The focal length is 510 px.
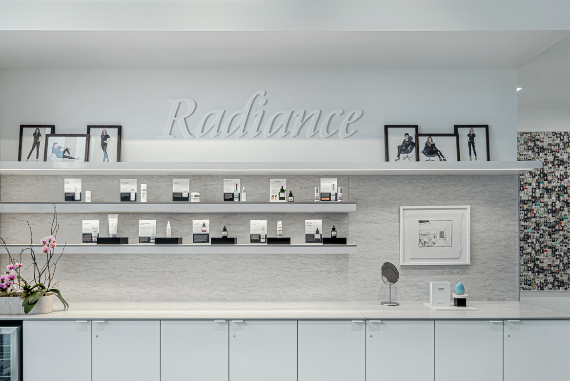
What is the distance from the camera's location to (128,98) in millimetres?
4203

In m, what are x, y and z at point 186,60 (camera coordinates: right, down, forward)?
(-0.76, -0.99, 3.96)

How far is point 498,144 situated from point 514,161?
0.27 metres

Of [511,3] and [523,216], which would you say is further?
[523,216]

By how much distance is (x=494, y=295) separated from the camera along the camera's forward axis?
165 inches

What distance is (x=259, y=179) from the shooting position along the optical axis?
4183 mm

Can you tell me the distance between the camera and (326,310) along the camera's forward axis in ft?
11.9

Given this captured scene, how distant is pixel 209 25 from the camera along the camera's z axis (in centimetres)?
340

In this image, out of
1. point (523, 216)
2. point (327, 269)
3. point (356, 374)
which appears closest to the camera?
point (356, 374)

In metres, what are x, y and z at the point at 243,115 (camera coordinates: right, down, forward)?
(-0.34, -0.61, 4.17)

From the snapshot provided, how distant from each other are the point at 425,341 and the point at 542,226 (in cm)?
400

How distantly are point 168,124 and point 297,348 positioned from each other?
2.07 metres

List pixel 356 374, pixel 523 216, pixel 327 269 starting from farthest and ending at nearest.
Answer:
1. pixel 523 216
2. pixel 327 269
3. pixel 356 374

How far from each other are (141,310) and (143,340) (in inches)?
10.5

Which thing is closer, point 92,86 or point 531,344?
point 531,344

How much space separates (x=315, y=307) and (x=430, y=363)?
907mm

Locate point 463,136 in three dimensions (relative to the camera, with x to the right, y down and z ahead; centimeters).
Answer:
(148, -44, 423)

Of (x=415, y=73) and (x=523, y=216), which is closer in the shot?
(x=415, y=73)

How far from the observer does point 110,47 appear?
3.69 meters

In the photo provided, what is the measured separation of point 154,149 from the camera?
4.17 m

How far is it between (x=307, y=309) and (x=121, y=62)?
7.85 ft

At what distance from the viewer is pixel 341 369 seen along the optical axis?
11.2ft

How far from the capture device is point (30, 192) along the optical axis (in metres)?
4.13
